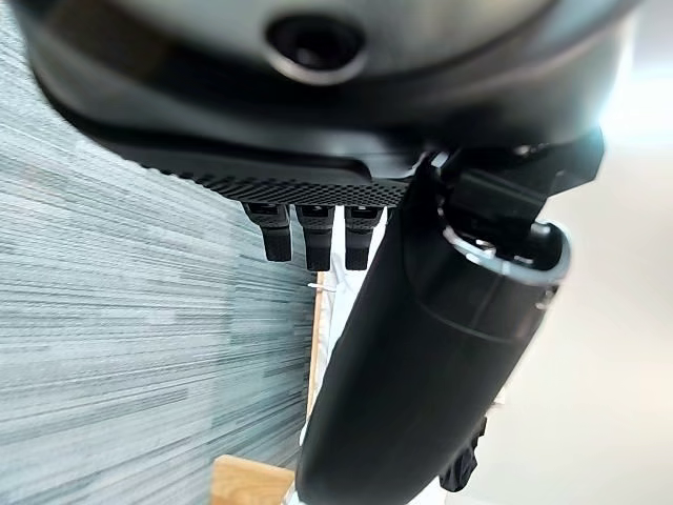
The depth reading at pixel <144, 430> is 28.5 inches.
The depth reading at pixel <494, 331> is 2.4 inches.
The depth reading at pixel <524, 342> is 2.5 inches.
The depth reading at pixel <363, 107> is 1.9 inches.
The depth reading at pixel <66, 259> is 23.2 inches.
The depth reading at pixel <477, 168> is 2.4 inches.
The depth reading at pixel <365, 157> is 2.3 inches.
